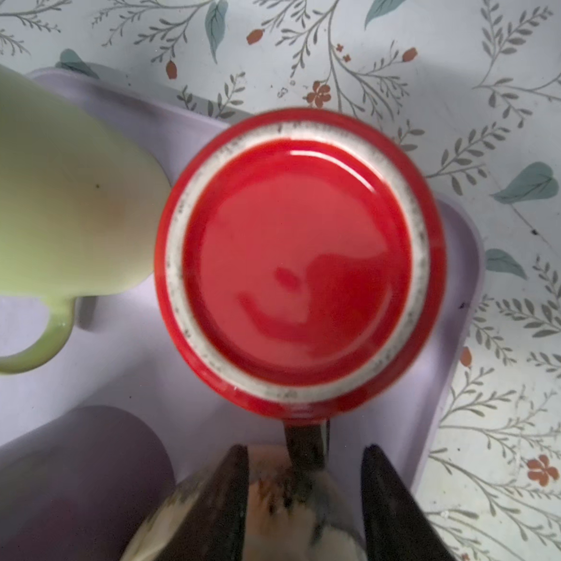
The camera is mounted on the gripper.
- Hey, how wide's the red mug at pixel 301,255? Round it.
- about 8 centimetres
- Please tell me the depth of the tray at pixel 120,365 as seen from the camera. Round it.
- about 18 centimetres
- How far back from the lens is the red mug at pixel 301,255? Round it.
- about 9 centimetres
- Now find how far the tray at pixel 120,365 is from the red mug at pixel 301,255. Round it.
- about 15 centimetres
